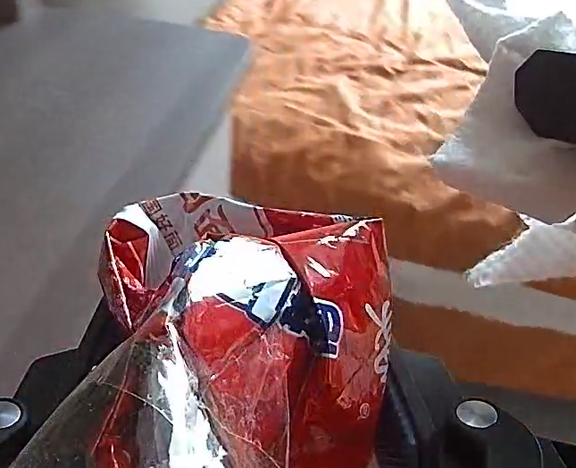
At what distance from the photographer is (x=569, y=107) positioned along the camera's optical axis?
9.2 centimetres

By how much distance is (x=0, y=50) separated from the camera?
37.3 centimetres

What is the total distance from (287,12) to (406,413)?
3.445ft

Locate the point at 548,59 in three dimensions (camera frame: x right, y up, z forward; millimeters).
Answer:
(52, 32, 95)

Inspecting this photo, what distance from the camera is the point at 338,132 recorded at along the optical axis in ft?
2.54

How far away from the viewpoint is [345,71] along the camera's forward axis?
89.4cm

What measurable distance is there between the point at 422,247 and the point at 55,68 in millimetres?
539

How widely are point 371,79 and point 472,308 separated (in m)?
0.41

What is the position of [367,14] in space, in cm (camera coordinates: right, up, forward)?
(17.1, 44.7, 106.5)

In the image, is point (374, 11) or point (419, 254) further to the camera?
point (374, 11)

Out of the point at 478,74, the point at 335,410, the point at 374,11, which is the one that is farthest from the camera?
the point at 374,11

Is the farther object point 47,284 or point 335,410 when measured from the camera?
point 47,284

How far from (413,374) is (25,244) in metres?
0.22

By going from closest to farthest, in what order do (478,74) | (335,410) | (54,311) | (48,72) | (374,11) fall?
(335,410) < (54,311) < (48,72) < (478,74) < (374,11)

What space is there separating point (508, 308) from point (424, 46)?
528 mm

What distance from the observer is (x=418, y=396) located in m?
0.09

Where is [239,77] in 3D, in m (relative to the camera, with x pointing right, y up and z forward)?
(-0.034, 0.113, 0.384)

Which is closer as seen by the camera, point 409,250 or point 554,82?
point 554,82

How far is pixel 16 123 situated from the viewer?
0.31m

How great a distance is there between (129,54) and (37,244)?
191 mm

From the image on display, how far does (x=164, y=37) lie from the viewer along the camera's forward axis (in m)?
0.41

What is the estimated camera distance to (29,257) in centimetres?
24.5

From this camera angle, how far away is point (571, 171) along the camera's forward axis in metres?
0.10
